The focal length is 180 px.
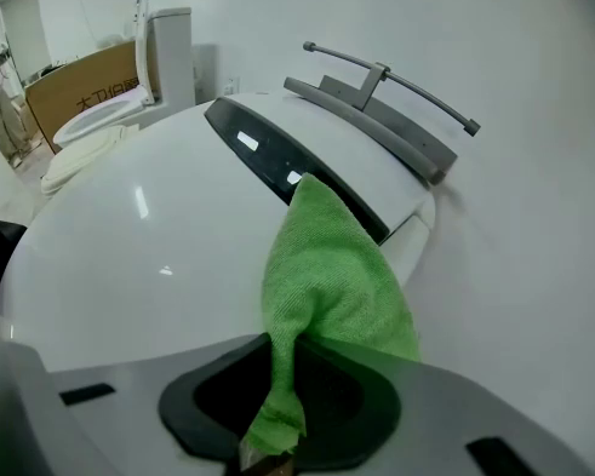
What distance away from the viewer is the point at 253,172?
6.81 inches

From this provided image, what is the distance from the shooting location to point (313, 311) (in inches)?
3.98

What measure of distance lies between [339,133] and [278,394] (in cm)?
25.5

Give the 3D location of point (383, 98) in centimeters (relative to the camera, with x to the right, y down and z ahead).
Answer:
(14.7, -23.6, 25.6)

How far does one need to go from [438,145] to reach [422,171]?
9.7 centimetres

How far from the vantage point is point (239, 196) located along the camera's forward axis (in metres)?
0.157

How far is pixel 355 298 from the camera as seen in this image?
104mm

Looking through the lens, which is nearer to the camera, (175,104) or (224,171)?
(224,171)

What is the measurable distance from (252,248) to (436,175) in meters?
0.222

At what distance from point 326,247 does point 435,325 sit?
0.292 m

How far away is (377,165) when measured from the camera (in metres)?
0.186

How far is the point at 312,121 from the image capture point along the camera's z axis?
0.206 m

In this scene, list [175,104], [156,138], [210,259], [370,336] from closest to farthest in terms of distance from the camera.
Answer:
[370,336] < [210,259] < [156,138] < [175,104]

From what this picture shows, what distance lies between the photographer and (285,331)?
9.4 centimetres

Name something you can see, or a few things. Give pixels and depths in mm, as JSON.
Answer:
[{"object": "cloth", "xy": [336, 276], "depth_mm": 106}, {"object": "lid", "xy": [142, 261], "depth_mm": 117}]

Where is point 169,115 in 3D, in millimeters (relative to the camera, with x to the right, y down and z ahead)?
(-473, -470, 528)

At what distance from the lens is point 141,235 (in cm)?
12.7

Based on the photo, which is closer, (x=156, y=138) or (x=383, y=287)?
(x=383, y=287)
